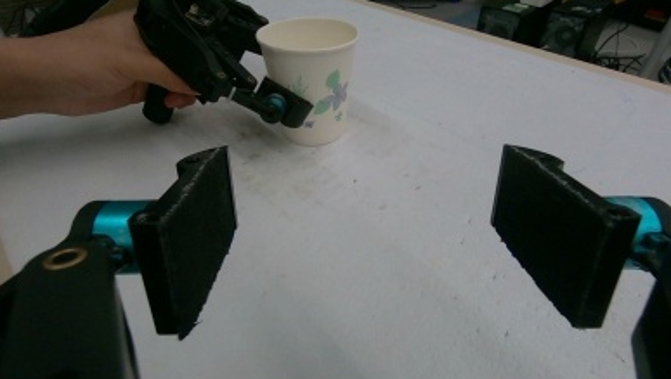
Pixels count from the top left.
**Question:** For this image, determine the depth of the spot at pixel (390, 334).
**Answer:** 18 cm

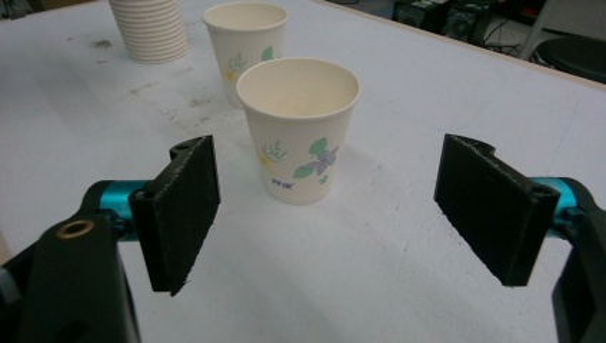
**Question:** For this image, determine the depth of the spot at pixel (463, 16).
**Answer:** 149 cm

